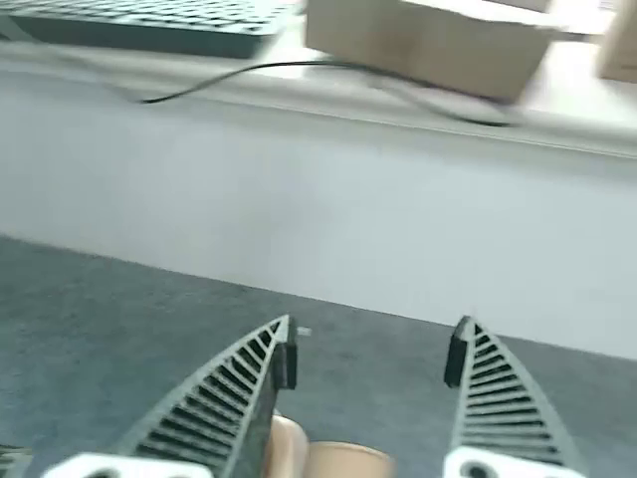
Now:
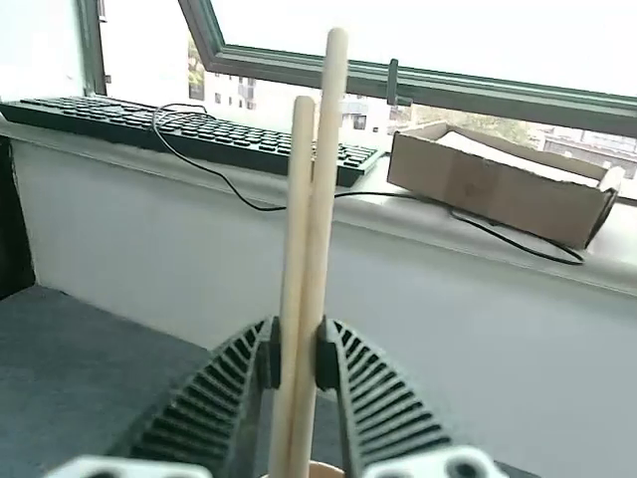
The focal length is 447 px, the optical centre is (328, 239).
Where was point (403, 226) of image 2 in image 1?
[319, 101]
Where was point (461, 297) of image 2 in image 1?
[393, 175]
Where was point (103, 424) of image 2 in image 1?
[32, 360]
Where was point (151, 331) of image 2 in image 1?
[72, 252]
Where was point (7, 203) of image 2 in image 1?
out of view
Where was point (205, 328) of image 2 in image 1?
[128, 242]
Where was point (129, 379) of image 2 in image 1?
[55, 308]
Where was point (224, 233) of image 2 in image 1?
[117, 134]
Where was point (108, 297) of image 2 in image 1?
[14, 222]
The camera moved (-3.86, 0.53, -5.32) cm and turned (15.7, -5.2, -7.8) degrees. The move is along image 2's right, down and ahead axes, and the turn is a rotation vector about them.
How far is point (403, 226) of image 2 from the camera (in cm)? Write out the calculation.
Match in image 1: (319, 101)
Lens distortion: small
Without the rotation = (319, 101) rotated by (-15.7, 5.2, 7.8) degrees = (369, 230)
Parallax in x = 369 - 403 = -34 px
Pixels from centre = 369 - 328 = 41 px
Depth = (focal length * move right - pixels from centre * move ahead) / parallax = (447 * (-3.86) - 41 * (-5.32)) / (-34) = (-1725.42 - (-218.12)) / (-34) = -1507.3 / (-34) = 44.3 cm
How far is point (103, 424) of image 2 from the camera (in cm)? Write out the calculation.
Match in image 1: (32, 360)
Lens distortion: small
Without the rotation = (32, 360) rotated by (-15.7, 5.2, 7.8) degrees = (38, 450)
Parallax in x = 38 - 103 = -65 px
Pixels from centre = 38 - 328 = -290 px
Depth = (focal length * move right - pixels from centre * move ahead) / parallax = (447 * (-3.86) - (-290) * (-5.32)) / (-65) = (-1725.42 - 1542.8) / (-65) = -3268.22 / (-65) = 50.3 cm
